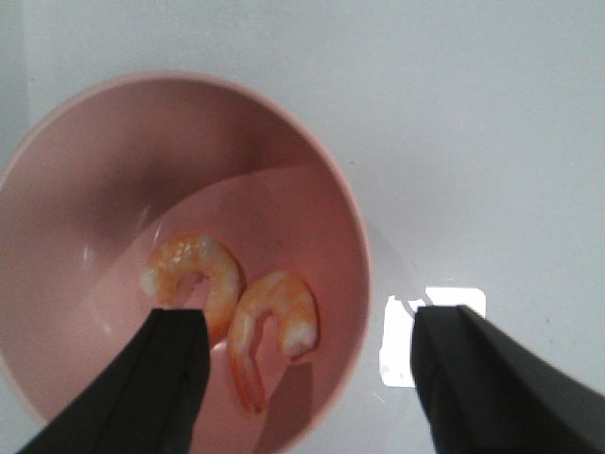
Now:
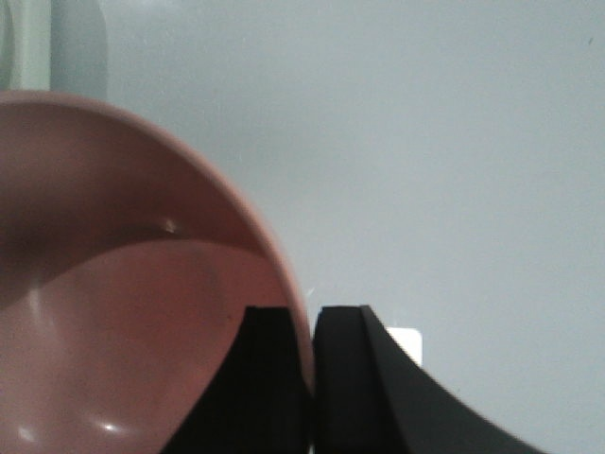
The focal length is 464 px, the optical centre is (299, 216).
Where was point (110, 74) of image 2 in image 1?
out of view
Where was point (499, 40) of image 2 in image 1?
out of view
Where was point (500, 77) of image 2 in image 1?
out of view
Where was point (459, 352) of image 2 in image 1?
[540, 253]
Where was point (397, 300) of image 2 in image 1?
[440, 179]
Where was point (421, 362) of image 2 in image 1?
[479, 270]
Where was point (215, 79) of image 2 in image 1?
out of view
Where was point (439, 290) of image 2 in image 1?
[505, 162]
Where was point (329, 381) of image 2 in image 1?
on the gripper
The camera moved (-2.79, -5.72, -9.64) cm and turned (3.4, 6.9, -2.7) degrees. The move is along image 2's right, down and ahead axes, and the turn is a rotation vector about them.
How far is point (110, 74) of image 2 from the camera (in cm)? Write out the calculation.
Match in image 1: out of view, so can't triangulate
Depth by eye ≈ 30.5 cm
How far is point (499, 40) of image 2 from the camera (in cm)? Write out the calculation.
Match in image 1: out of view, so can't triangulate
Depth by eye ≈ 31.4 cm
